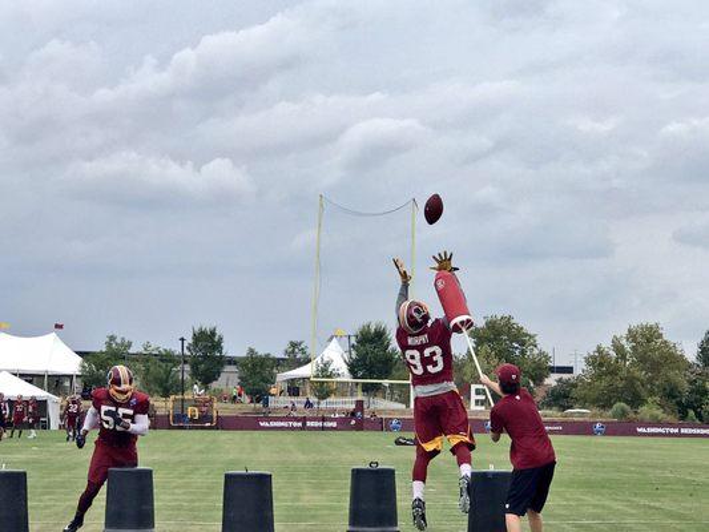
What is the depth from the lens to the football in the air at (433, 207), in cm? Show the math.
Edges: (437, 193), (430, 225)
Actual span across the view ≈ 37.5 cm
Apparent span = √((437 - 430)² + (225 - 193)²) = 33 px
Focal length ≈ 1320 px
Depth = focal length × actual span / apparent span = 1320 × 37.5 / 33 = 1500.0 cm
